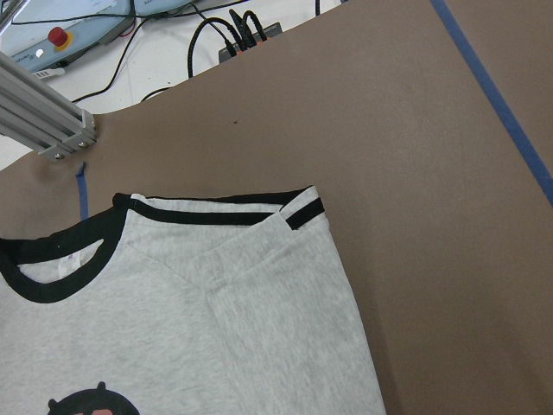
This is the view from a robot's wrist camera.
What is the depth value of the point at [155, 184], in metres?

about 0.405 m

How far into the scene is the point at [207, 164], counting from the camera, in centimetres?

about 39.3 cm

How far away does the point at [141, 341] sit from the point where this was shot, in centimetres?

about 35.1 cm

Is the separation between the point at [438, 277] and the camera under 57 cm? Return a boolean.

true

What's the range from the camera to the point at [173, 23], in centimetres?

about 63.3 cm

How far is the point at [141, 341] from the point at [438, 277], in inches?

about 10.0 in

